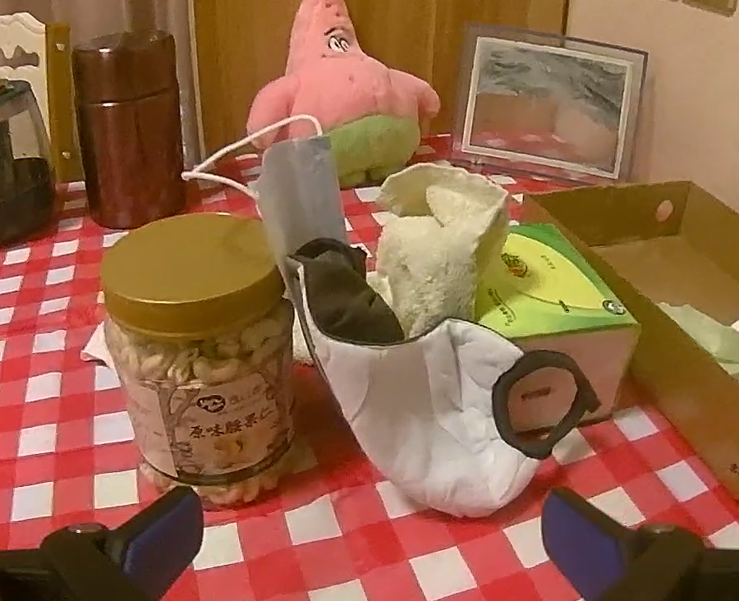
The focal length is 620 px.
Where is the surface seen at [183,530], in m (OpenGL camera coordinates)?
(-0.040, -0.049, -0.120)

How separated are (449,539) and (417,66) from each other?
64.7 cm

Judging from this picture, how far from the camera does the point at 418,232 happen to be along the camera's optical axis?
14.62 inches

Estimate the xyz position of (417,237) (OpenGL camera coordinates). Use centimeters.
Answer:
(2.8, 3.7, -36.1)

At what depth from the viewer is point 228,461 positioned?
1.025 ft

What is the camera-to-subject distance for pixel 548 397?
35.5 cm

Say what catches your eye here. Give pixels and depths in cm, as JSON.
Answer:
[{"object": "white mask", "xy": [456, 419], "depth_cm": 32.7}, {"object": "checked tablecloth", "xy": [365, 591], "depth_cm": 28.4}, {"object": "nut jar", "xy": [200, 362], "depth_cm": 28.0}, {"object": "tissue box", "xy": [563, 304], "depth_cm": 34.4}]

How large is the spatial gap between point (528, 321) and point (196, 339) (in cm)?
17.7

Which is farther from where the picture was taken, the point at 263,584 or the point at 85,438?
the point at 85,438

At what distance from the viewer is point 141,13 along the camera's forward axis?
1357mm

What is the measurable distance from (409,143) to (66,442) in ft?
1.608

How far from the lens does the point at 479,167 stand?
0.728 metres

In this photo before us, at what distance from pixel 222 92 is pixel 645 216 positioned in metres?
0.515

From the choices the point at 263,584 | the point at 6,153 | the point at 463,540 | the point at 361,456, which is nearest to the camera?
the point at 263,584

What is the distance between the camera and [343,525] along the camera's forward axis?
318 mm

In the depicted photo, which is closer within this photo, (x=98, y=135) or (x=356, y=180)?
(x=98, y=135)

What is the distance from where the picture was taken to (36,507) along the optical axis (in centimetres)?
31.6

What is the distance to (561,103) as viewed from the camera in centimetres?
67.7
